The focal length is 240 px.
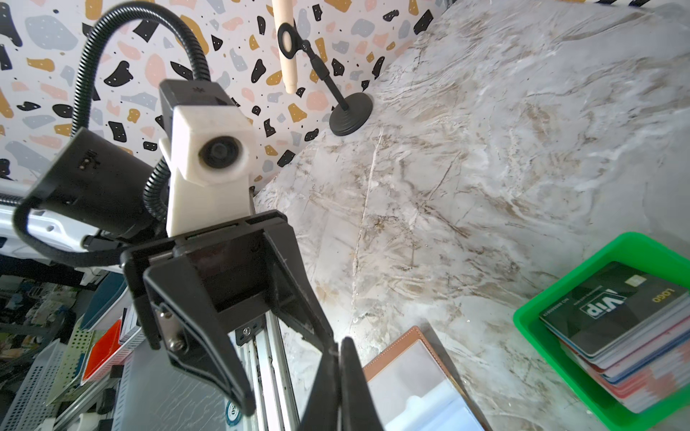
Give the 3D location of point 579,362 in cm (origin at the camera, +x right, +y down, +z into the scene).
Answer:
(21.1, 12.2, 21.2)

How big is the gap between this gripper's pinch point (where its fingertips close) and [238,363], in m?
0.048

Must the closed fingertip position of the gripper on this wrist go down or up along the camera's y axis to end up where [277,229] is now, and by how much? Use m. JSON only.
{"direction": "up", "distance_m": 0.041}

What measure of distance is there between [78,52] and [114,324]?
25.95 inches

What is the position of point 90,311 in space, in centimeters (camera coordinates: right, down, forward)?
(-75.8, 27.6, 73.4)

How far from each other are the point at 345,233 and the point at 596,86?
0.403m

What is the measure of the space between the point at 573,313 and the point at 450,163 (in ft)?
0.772

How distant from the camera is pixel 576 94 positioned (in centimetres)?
33.2

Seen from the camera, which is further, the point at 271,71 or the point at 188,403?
the point at 271,71

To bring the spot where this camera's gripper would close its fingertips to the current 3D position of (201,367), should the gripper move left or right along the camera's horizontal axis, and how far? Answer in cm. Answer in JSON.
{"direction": "left", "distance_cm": 7.4}

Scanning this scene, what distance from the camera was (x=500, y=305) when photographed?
0.907 feet

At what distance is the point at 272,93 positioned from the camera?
0.605 meters

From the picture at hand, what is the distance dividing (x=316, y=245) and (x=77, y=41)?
55.1 cm

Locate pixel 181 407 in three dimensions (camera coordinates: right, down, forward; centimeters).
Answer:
(-30.6, 34.9, 46.7)

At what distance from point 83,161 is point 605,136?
0.511 meters

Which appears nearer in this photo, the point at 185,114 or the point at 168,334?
the point at 185,114

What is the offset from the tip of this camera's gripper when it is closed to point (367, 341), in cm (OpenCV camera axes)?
(3.8, 11.6, 24.4)

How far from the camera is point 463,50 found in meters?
0.484

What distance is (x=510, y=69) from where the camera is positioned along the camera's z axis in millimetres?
408

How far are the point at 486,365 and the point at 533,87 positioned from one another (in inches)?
14.89

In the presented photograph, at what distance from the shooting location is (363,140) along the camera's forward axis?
528mm

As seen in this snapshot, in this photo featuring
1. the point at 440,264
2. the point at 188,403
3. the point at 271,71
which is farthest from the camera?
the point at 271,71

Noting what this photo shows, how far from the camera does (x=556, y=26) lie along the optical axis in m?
0.395

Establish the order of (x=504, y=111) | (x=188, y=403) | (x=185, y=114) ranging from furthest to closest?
(x=188, y=403)
(x=504, y=111)
(x=185, y=114)

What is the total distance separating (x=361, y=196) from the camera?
462 mm

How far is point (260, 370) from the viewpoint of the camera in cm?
41.3
